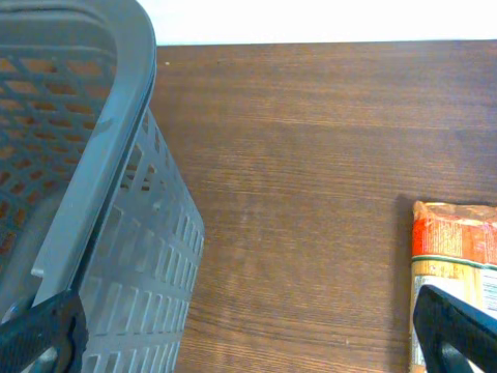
Is the grey slatted basket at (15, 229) beyond where the jaws end up after a 20 cm advance along their pointing direction? Answer yes or no.
yes
How far must the arm move sideways so the gripper is aligned with the grey slatted basket (cm)?
left: 28.9
